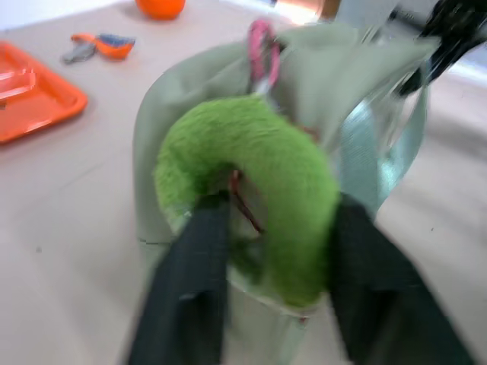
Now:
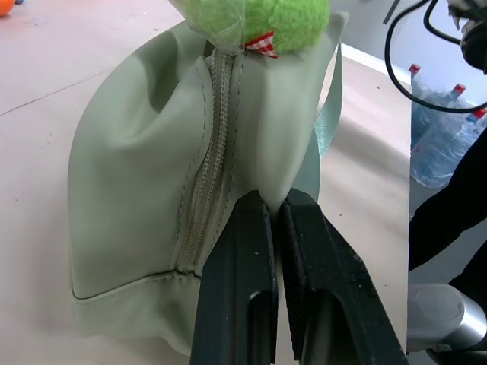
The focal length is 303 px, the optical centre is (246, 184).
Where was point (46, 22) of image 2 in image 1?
[155, 59]
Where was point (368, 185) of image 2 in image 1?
[459, 200]
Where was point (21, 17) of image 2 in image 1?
[137, 58]
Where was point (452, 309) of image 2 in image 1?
out of view
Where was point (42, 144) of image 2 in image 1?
hidden
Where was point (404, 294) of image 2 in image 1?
out of view
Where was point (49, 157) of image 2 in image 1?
hidden
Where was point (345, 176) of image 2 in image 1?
[433, 191]
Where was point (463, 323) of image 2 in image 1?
out of view
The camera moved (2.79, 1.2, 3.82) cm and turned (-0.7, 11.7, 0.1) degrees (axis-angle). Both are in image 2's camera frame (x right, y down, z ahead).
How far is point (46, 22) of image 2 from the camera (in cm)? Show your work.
Match in image 1: (155, 59)
Lens distortion: too large to triangulate
Depth ≈ 37.9 cm
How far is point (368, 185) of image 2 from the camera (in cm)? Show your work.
Match in image 1: (459, 200)
Lens distortion: small
Corrected for the turn = (459, 200) rotated by (0.7, -11.7, -0.1) degrees = (377, 194)
Disparity in x = 377 - 368 = 9 px, too small to triangulate
Depth ≈ 32.7 cm
